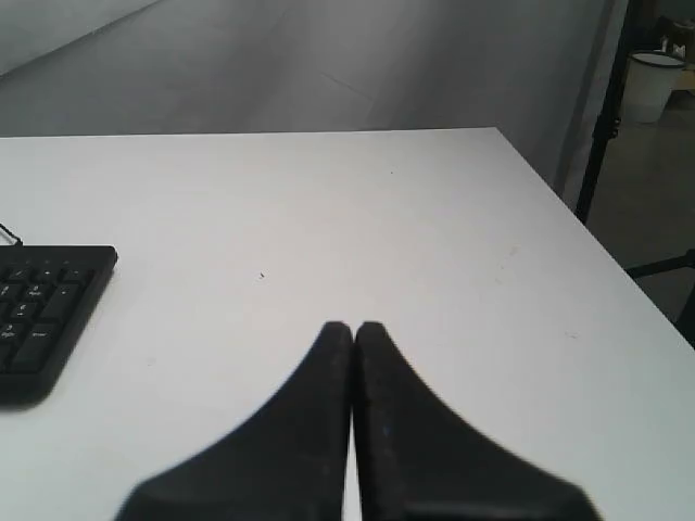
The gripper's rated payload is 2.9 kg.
Query: Checking: how far is the dark stand leg at [603, 121] from my camera right now, in inches?
Result: Somewhere near 36.5 inches.
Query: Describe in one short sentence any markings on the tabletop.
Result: The white tabletop is mostly plain, with a few small dark specks and faint smudges.
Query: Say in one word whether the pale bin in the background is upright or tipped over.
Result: Upright
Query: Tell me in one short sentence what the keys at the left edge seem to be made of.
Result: The keys seem to be made of plastic.
Query: From where the camera is, is the white bin at [657, 81] the more distant one compared to the point at [299, 62]? Yes or no?
Result: Yes
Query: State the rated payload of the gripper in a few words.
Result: 2.9 kg
Query: Depth estimate for the point at [114, 232], please. (Unit: inches)
Result: That's 18.6 inches.
